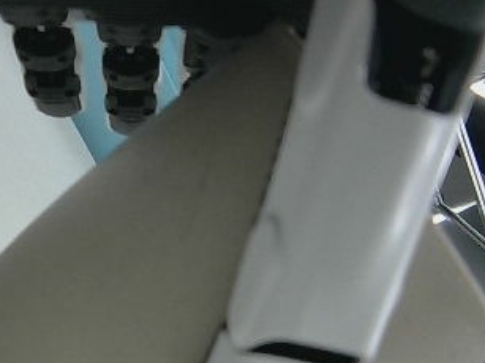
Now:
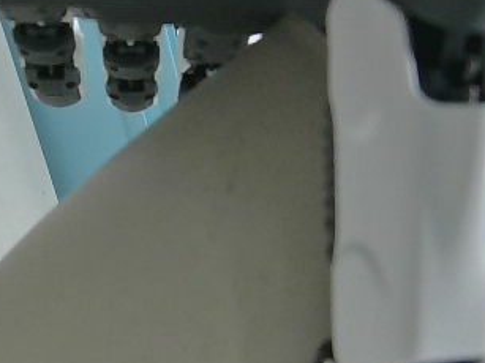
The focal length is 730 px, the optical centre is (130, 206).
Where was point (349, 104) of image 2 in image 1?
moved
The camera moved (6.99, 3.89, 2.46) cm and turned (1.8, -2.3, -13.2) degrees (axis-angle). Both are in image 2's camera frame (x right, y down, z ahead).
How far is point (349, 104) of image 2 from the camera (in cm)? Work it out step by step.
Match in image 1: it moved, so can't triangulate
Depth ≈ 7.9 cm
